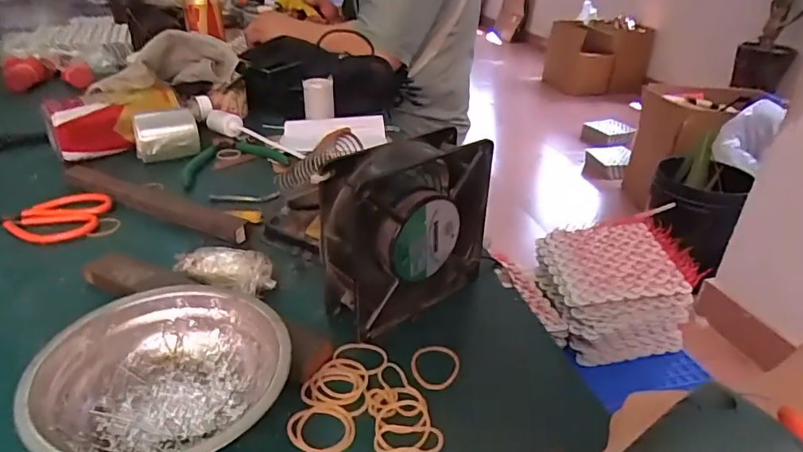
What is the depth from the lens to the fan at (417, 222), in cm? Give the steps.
Edges: (393, 141), (393, 327)
Actual size across the view ≈ 13.0 cm
Apparent size = 327 - 141 = 186 px
Focal length ≈ 520 px
Depth = focal length * actual size / apparent size = 520 * 13.0 / 186 = 36.3 cm
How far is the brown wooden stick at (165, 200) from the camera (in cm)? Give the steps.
Edges: (65, 169), (245, 235)
Actual size across the view ≈ 18.4 cm
Apparent size = sqrt((245 - 65)^2 + (235 - 169)^2) = 192 px
Depth = focal length * actual size / apparent size = 520 * 18.4 / 192 = 49.8 cm
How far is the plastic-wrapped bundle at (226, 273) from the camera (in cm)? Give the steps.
Edges: (176, 256), (276, 281)
Actual size across the view ≈ 7.8 cm
Apparent size = sqrt((276 - 176)^2 + (281 - 256)^2) = 103 px
Depth = focal length * actual size / apparent size = 520 * 7.8 / 103 = 39.4 cm
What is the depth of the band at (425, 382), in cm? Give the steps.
Edges: (410, 367), (460, 367)
Actual size across the view ≈ 3.2 cm
Apparent size = 460 - 410 = 50 px
Depth = focal length * actual size / apparent size = 520 * 3.2 / 50 = 33.3 cm
